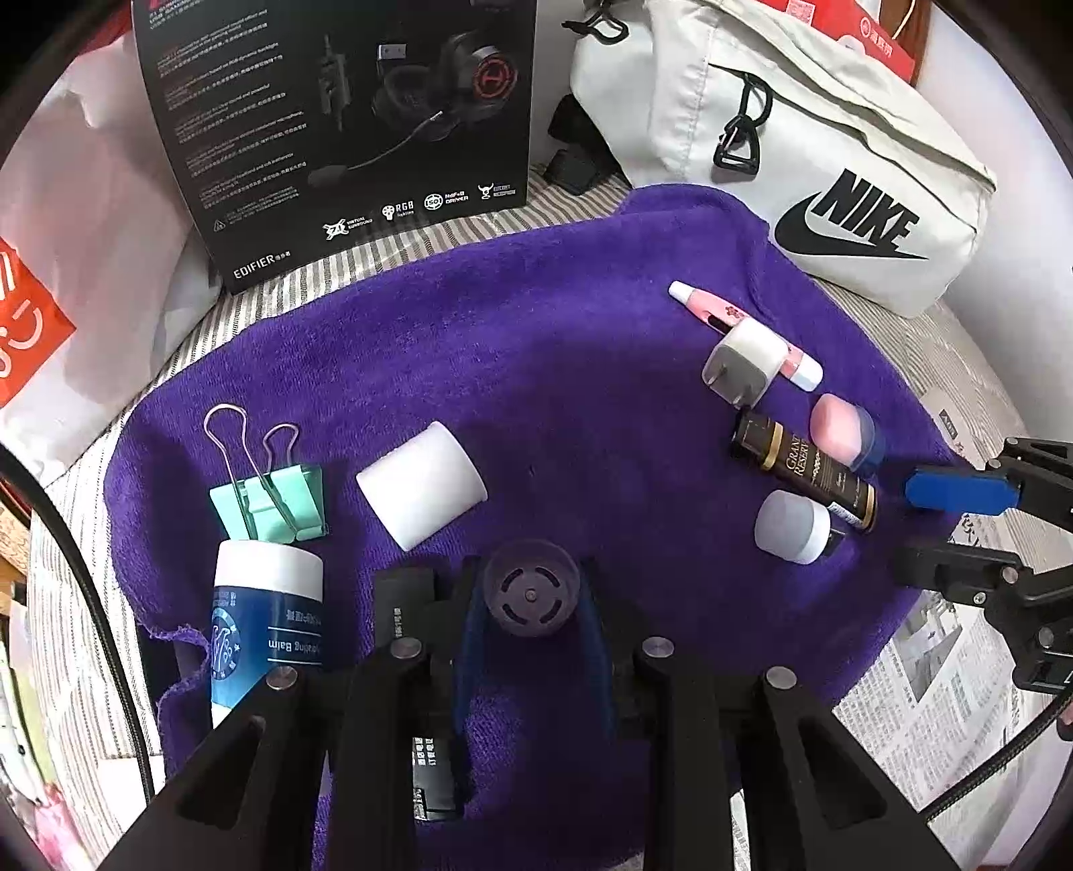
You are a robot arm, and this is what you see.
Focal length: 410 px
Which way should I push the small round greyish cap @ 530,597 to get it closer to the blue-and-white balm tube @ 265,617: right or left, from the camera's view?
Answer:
Left
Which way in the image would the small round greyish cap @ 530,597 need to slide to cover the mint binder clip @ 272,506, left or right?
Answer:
Left
